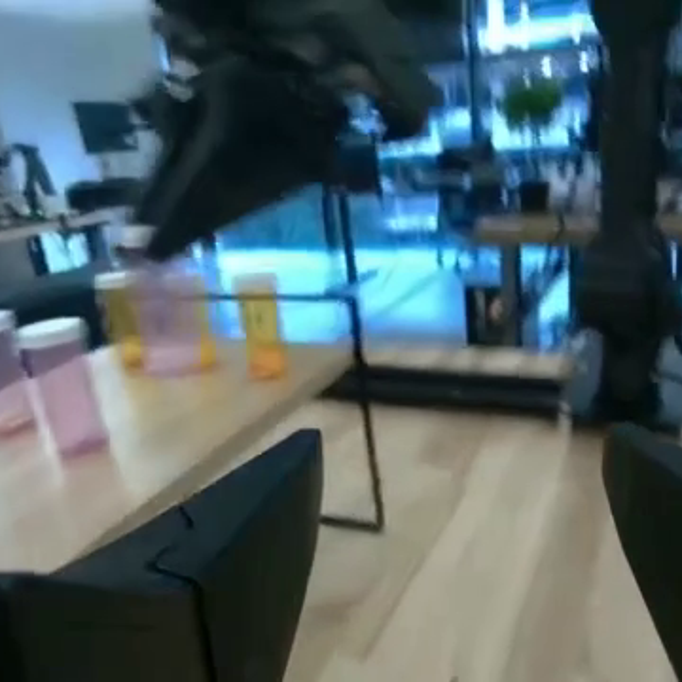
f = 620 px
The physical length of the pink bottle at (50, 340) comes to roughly 6.4 cm.
